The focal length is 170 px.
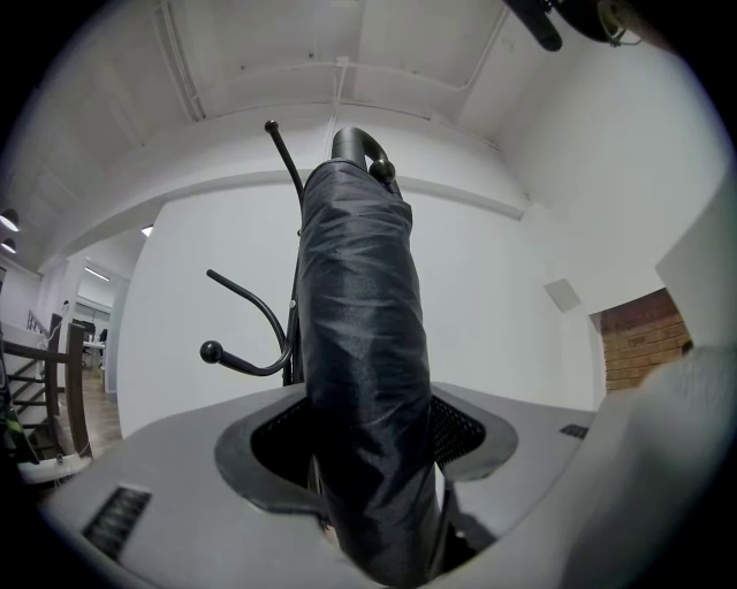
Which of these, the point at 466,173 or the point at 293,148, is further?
the point at 466,173

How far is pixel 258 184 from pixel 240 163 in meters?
0.24

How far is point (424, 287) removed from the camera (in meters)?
0.67

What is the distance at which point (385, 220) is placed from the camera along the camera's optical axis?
90 millimetres

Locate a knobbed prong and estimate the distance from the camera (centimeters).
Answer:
[236,362], 14.6 centimeters

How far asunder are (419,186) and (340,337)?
1021 mm

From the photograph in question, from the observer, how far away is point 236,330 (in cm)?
53.0

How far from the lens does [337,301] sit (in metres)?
0.08

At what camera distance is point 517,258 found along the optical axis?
82.2 centimetres

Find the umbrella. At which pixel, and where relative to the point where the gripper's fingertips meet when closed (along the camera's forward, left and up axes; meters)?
(362, 379), offset (-0.041, 0.011, 0.017)

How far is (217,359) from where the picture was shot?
126 millimetres

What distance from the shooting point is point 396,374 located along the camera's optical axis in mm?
73

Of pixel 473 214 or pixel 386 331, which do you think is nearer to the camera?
pixel 386 331

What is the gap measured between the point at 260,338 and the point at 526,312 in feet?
3.95

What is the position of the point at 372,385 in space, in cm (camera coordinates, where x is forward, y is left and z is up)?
(6.8, -0.1, -3.9)

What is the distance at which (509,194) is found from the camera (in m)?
0.93

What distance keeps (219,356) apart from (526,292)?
117.8 centimetres

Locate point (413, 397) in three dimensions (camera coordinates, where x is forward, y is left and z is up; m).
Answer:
(0.075, -0.021, -0.050)

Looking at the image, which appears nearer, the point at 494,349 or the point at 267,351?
the point at 267,351
